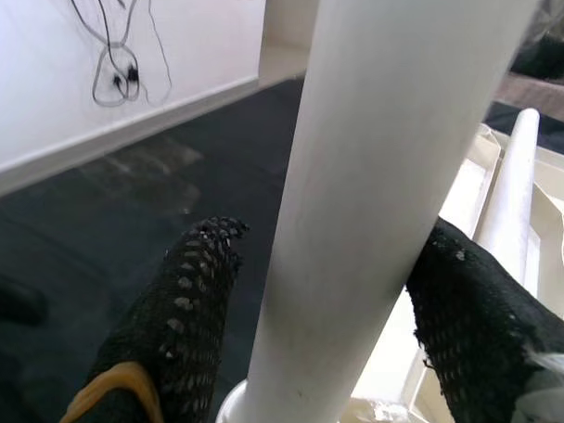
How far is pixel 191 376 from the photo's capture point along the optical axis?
62 millimetres

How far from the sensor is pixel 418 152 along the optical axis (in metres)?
0.062

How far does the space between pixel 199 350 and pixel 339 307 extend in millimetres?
31

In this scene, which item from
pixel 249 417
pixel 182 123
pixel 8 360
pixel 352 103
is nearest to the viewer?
pixel 352 103

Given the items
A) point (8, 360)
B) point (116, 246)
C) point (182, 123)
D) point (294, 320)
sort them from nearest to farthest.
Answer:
point (294, 320) → point (8, 360) → point (116, 246) → point (182, 123)

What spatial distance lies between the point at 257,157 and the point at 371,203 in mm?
377

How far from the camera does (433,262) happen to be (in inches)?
3.10

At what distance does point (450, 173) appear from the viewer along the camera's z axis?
0.068 meters

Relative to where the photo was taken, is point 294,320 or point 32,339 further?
point 32,339

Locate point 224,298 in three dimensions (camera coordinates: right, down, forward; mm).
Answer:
(-12, 19, 81)

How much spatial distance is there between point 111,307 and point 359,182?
0.235 metres

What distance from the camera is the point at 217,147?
437 millimetres

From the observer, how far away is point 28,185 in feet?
1.065

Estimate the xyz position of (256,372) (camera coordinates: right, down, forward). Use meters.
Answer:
(-0.007, 0.047, 0.110)

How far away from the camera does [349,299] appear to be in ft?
0.260

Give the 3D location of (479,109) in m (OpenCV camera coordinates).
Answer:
(0.033, -0.017, 0.063)

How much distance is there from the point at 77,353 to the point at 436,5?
9.80 inches

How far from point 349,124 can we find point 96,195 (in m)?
0.324

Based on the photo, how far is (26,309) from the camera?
237mm

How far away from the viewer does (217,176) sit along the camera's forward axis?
1.287 feet

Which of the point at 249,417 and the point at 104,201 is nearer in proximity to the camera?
the point at 249,417

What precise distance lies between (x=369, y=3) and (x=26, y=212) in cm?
33.0

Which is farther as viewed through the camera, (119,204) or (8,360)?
(119,204)
